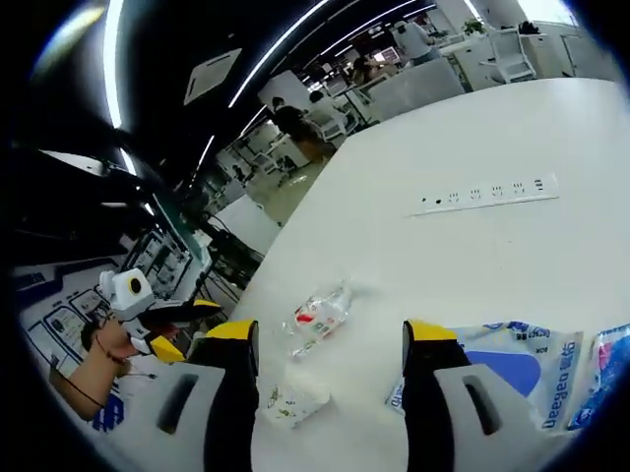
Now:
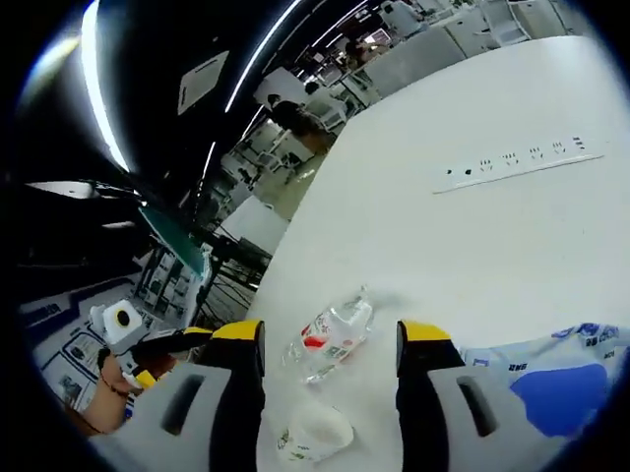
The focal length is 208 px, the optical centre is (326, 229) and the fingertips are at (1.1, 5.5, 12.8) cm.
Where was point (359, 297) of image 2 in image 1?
[341, 287]
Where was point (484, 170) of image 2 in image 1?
[452, 201]
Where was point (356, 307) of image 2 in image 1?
[338, 295]
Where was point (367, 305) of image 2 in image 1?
[346, 294]
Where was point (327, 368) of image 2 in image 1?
[311, 342]
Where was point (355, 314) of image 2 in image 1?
[338, 299]
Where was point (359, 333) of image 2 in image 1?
[339, 315]
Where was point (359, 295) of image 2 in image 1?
[341, 286]
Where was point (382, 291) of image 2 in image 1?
[359, 284]
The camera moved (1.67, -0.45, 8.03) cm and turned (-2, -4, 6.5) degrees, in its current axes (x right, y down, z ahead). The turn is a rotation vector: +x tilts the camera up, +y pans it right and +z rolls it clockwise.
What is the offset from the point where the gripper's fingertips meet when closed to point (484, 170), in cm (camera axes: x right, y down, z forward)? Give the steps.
Same point in image 1: (452, 201)
Lens distortion: too large to triangulate
Depth ≈ 21.4 cm
Right of the camera ≈ 21.6 cm
Down from the camera ≈ -8.0 cm
Offset = (right, down, depth) − fingertips = (21.6, -8.0, 21.4) − (1.1, 5.5, 12.8) = (20.5, -13.5, 8.6) cm
Between the fingers? no
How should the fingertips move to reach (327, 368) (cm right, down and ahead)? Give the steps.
Same point in image 1: (311, 342)
Lens distortion: too large to triangulate
Depth ≈ 21.4 cm
Right of the camera ≈ 0.1 cm
Down from the camera ≈ 17.1 cm
Offset = (right, down, depth) − fingertips = (0.1, 17.1, 21.4) − (1.1, 5.5, 12.8) = (-1.0, 11.6, 8.6) cm
Between the fingers? no
